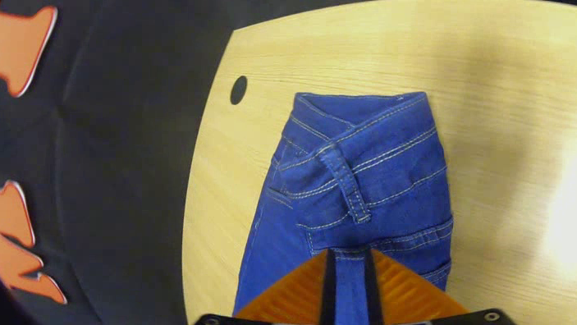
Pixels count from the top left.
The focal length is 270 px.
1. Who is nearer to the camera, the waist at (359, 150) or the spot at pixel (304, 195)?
The waist at (359, 150) is nearer.
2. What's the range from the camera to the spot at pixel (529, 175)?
Maybe 12.7 cm.
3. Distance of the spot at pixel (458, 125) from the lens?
Close to 17.5 cm.
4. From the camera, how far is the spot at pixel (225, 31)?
Maybe 54.9 cm.
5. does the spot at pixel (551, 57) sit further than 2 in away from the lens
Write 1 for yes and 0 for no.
1
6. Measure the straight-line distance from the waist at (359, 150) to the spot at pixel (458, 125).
The distance is about 8.8 cm.
